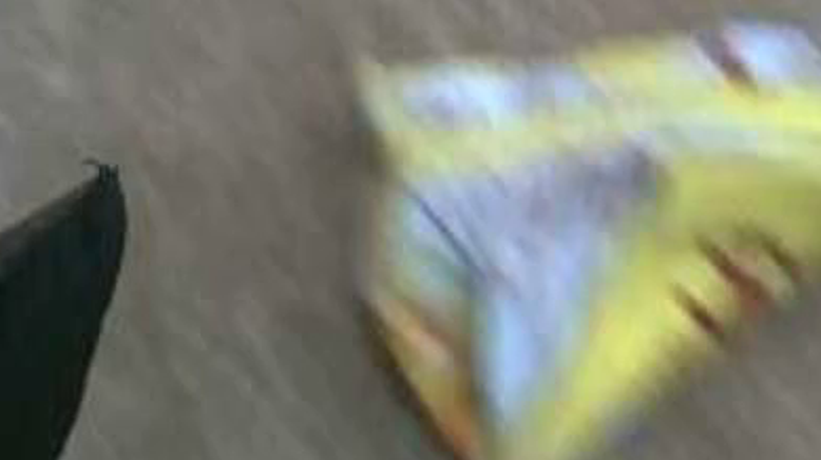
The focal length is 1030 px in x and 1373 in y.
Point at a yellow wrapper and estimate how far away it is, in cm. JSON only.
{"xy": [625, 237], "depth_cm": 18.8}
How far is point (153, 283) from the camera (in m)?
0.208
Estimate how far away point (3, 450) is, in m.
0.096
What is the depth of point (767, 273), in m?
0.190
